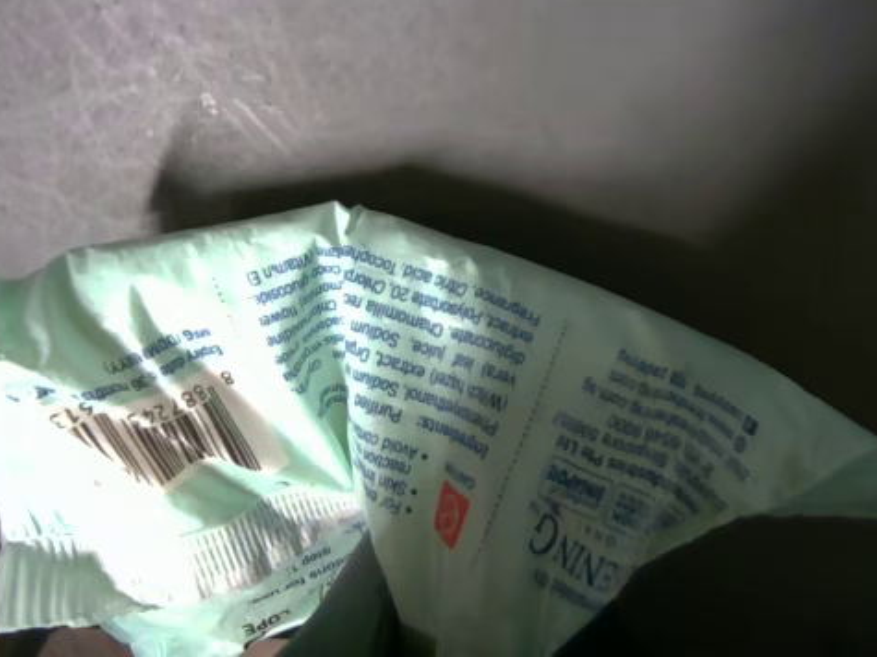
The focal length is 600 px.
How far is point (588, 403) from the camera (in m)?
0.079
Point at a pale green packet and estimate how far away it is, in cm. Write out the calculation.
Location: (410, 399)
Opposite edges: (385, 215), (385, 576)
Apparent span = 576 − 215 = 361 px
Real span ≈ 4.7 cm
Distance = focal length × real span / apparent span = 600 × 4.7 / 361 = 7.8 cm
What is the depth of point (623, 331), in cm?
8.0
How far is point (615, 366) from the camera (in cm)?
7.9
